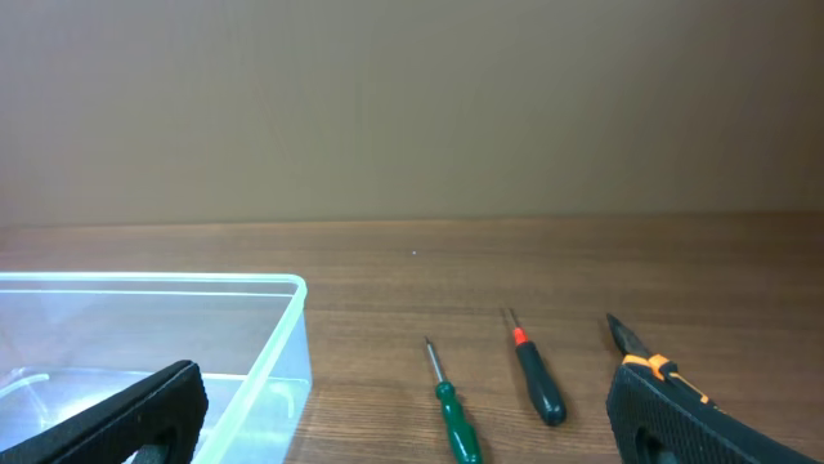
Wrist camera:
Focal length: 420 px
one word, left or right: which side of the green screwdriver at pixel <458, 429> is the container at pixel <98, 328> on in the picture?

left

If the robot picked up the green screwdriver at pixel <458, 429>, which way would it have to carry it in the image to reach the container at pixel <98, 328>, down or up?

up

